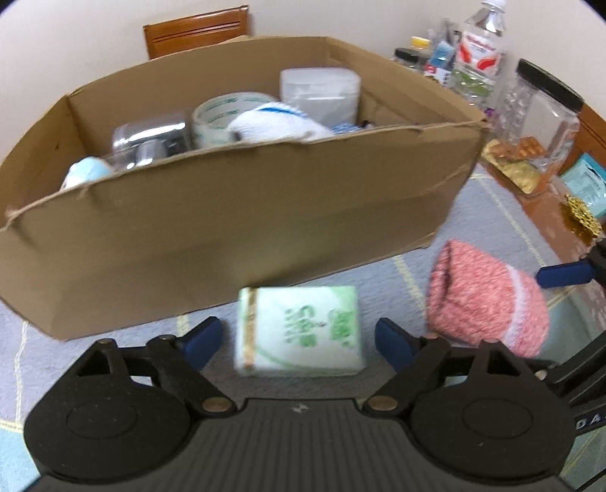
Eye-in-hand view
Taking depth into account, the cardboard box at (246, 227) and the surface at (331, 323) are 6.6 centimetres apart.
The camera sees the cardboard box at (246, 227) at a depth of 11.0 centimetres.
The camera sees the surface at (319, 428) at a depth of 5.0 centimetres.
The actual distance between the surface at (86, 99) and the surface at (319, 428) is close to 32.4 centimetres.
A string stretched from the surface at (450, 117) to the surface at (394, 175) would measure 7.3 centimetres.
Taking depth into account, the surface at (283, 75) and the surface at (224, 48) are 8.2 centimetres apart.
